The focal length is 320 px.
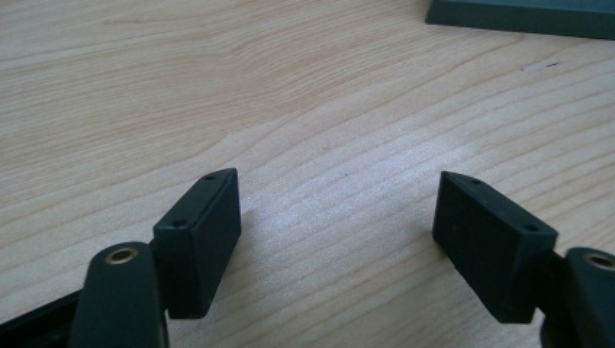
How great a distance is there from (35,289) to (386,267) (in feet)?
0.38

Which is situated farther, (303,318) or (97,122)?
(97,122)

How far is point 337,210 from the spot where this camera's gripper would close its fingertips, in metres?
0.006

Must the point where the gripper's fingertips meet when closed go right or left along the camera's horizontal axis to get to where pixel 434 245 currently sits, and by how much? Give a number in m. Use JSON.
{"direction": "right", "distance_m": 0.035}

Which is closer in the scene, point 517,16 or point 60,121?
point 60,121

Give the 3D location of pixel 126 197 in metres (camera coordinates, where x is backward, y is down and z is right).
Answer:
(-0.117, 0.009, -0.067)

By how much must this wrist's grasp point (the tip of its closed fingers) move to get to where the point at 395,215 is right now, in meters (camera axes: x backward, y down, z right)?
(-0.001, 0.008, 0.022)

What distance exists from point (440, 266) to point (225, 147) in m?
0.09

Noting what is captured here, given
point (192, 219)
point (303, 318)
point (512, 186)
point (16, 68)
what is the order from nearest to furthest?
point (192, 219) < point (303, 318) < point (512, 186) < point (16, 68)

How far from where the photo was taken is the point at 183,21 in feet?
0.54

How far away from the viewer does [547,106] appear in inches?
5.49

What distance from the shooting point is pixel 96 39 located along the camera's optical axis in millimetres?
156

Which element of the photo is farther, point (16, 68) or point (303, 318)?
point (16, 68)

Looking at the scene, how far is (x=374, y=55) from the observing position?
0.503 ft

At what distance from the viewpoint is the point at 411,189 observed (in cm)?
12.0

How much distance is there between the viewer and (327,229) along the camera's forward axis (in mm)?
112

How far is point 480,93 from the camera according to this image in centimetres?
14.3

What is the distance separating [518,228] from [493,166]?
7.0 centimetres

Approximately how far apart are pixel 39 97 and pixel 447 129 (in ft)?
0.59

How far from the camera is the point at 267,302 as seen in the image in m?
0.10

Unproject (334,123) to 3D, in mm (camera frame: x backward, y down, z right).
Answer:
(-134, -21, 11)

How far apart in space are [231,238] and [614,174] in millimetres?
147

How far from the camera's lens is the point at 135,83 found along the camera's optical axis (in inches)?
5.63

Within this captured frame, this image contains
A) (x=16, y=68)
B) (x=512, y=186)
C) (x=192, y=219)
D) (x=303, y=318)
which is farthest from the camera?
(x=16, y=68)

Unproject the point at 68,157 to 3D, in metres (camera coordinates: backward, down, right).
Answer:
(-0.125, -0.007, -0.095)

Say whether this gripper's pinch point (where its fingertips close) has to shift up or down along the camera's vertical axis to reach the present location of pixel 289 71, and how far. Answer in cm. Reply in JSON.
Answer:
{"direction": "up", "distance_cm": 5.6}
